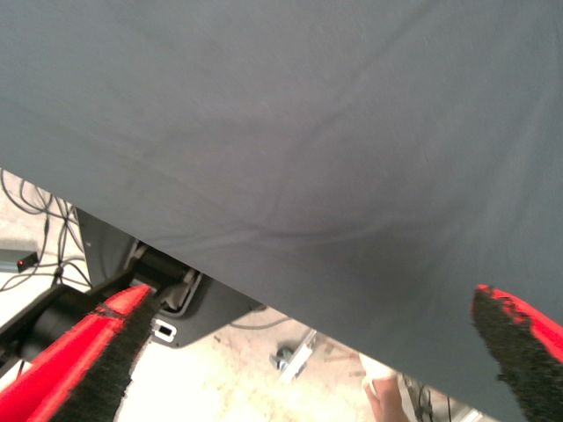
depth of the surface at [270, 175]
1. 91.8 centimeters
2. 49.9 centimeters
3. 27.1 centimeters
3.
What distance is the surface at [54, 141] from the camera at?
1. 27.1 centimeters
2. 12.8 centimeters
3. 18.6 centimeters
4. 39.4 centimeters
1.
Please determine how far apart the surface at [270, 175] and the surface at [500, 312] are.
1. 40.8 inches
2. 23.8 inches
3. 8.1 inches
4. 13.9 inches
3.
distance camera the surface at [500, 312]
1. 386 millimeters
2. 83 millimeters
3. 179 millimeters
2.
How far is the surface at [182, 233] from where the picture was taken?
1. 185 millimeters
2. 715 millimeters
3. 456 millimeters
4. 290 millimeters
4.
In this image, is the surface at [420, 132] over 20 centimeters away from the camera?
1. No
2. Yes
2.
